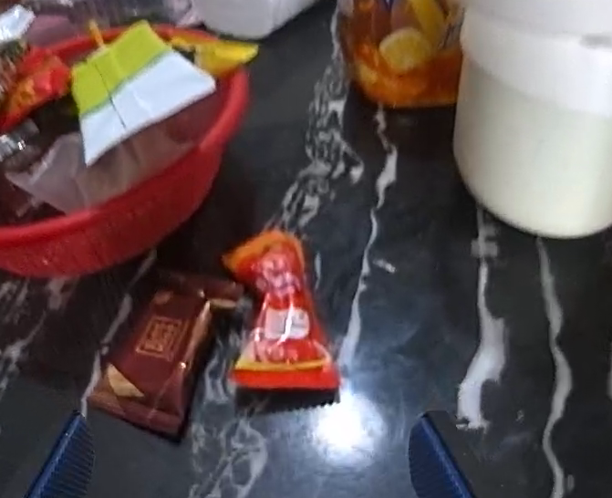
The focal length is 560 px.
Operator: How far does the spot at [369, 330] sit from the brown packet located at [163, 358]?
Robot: Approximately 8 cm.
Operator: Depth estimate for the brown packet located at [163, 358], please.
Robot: 20 cm from the camera.
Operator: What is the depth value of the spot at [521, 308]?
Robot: Somewhere near 22 cm.
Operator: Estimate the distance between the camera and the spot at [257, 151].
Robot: The spot at [257, 151] sits about 31 cm away.
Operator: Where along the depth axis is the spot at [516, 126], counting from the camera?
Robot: Approximately 21 cm.
